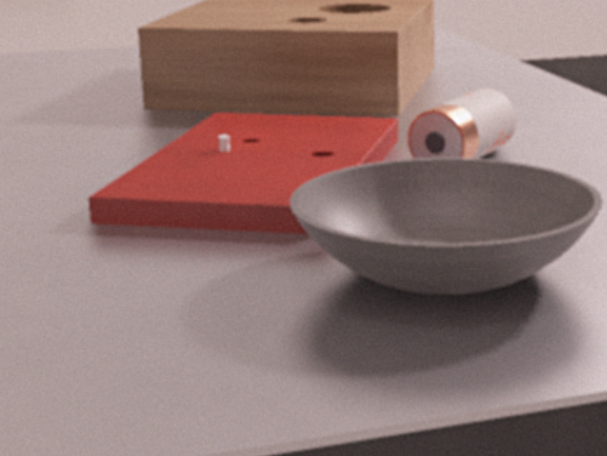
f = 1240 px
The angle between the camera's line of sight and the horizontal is 18°.
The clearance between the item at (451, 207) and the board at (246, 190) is 0.016 m.
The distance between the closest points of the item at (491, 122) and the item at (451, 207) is 0.076 m.
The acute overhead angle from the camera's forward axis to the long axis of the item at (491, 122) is 35°.
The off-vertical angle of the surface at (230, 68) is 0°.
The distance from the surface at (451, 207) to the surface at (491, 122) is 0.122 m.
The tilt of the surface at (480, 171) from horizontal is 61°.
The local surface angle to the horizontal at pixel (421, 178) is 57°.
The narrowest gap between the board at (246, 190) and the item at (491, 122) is 0.017 m.
